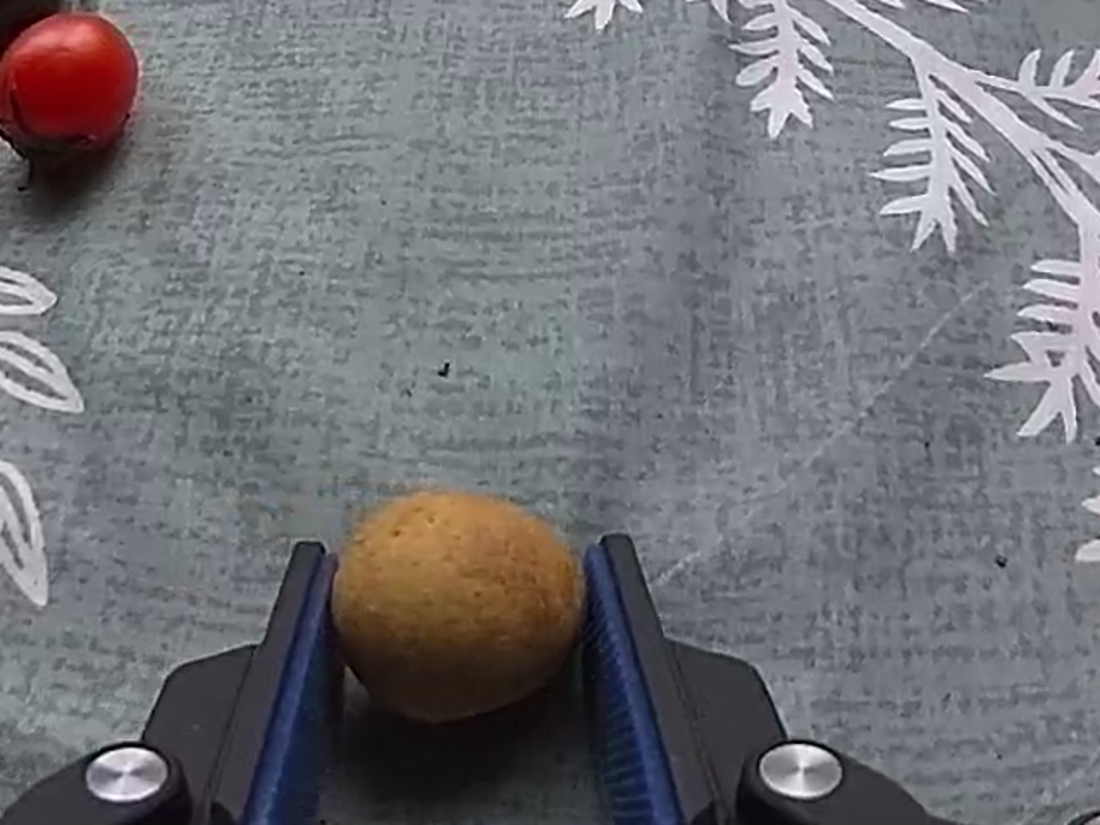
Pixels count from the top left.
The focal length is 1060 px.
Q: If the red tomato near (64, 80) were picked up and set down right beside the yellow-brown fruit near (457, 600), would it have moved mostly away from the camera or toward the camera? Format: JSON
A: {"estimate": "toward the camera"}
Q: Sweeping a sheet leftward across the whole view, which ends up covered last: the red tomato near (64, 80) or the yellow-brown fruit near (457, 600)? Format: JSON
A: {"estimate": "the red tomato"}
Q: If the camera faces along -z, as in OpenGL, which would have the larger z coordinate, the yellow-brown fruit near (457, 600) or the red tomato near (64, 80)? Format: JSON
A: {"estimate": "the yellow-brown fruit"}
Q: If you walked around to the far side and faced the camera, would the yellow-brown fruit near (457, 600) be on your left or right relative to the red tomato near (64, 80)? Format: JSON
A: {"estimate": "left"}
